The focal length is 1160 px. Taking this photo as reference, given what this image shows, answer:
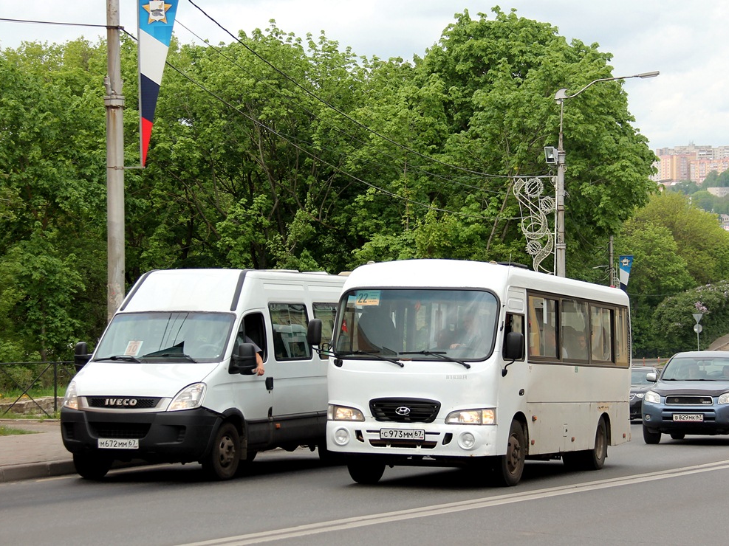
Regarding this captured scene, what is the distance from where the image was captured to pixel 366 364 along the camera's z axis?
42.4ft

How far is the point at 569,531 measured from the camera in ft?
31.4

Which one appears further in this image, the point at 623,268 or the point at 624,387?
the point at 623,268

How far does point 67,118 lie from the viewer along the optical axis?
40.5 m

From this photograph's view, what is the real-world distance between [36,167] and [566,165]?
1822 centimetres

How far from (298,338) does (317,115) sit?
2787cm

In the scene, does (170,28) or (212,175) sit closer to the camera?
(170,28)

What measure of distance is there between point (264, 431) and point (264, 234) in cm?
3076

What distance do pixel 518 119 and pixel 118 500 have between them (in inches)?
1188

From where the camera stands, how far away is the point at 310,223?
43.9 metres

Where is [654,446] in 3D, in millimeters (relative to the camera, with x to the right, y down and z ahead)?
(5512, 3298, 21910)

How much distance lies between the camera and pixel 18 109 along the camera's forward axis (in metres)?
39.6

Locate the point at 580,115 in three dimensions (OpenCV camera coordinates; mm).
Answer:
(7174, -5246, 38321)

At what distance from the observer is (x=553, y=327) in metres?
14.9

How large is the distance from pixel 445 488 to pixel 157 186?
1305 inches

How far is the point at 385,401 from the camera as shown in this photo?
12.7 metres

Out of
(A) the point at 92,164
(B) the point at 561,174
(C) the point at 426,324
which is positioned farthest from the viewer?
(A) the point at 92,164

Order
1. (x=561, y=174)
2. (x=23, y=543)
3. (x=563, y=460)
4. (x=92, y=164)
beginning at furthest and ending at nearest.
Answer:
(x=92, y=164), (x=561, y=174), (x=563, y=460), (x=23, y=543)

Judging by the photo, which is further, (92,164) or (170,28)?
(92,164)

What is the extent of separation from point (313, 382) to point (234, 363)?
2365mm

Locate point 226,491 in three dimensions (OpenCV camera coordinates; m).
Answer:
(-1.51, 2.39, 12.70)

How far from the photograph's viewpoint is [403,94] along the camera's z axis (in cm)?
4283

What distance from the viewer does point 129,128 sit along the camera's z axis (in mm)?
42496
